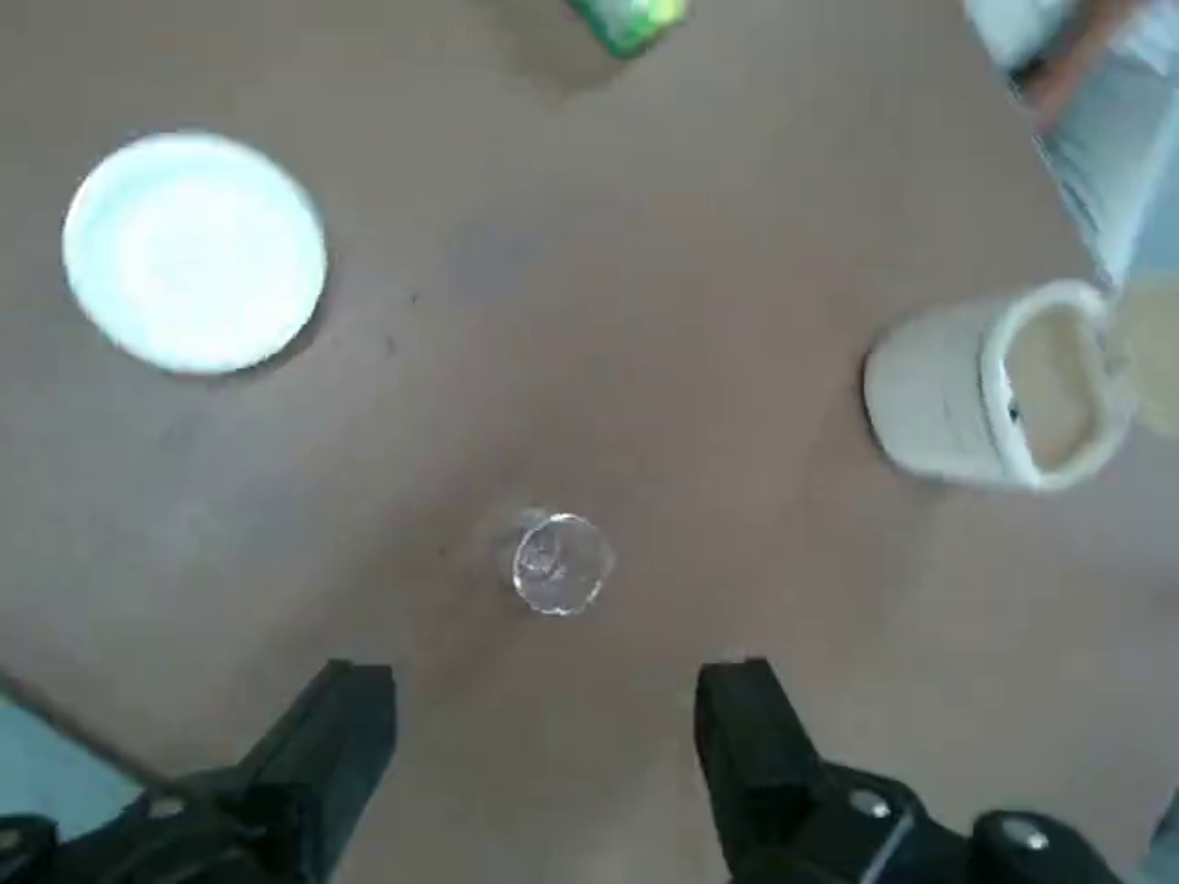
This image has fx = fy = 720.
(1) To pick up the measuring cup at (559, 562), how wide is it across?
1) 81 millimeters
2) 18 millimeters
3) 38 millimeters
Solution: 1) 81 millimeters
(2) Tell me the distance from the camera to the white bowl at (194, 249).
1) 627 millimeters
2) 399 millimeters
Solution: 2) 399 millimeters
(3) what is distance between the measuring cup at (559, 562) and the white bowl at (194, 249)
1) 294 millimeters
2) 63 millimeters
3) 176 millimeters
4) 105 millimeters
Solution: 1) 294 millimeters
